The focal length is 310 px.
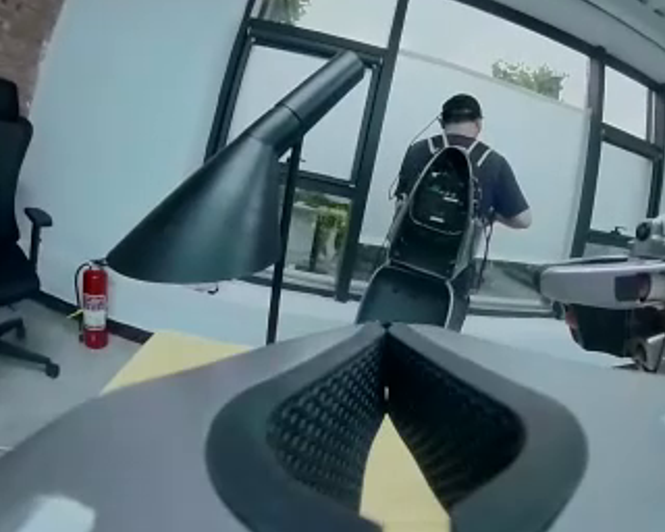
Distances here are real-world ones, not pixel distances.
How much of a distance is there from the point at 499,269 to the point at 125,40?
2.742 m

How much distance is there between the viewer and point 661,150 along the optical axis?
5.741ft

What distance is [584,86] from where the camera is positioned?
1.672 meters

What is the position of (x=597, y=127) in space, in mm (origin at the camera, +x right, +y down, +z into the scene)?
(2004, -927, 1701)

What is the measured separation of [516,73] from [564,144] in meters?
0.649

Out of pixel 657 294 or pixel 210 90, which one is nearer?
pixel 657 294

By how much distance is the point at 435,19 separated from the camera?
5.041 feet

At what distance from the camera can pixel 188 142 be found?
4.776 ft

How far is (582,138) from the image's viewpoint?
1.774 metres

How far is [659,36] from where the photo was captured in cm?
114.8

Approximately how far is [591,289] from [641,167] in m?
3.037

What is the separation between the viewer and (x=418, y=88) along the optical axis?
1.655 metres

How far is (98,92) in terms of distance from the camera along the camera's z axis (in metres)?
1.362

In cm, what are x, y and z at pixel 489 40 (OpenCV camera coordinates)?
(106.0, -149.2, 157.9)

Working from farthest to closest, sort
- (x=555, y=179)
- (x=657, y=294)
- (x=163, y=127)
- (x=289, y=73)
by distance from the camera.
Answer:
(x=555, y=179), (x=289, y=73), (x=163, y=127), (x=657, y=294)

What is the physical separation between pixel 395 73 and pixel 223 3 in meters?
1.088

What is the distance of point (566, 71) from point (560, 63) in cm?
8.4

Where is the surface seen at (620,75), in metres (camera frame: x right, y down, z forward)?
(2.451, -1.457, 1.647)

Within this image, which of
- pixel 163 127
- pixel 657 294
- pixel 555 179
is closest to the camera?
pixel 657 294

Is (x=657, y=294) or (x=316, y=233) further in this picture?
(x=316, y=233)

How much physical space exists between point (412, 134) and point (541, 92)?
1087 millimetres

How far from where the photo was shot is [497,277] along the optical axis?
2.072 meters
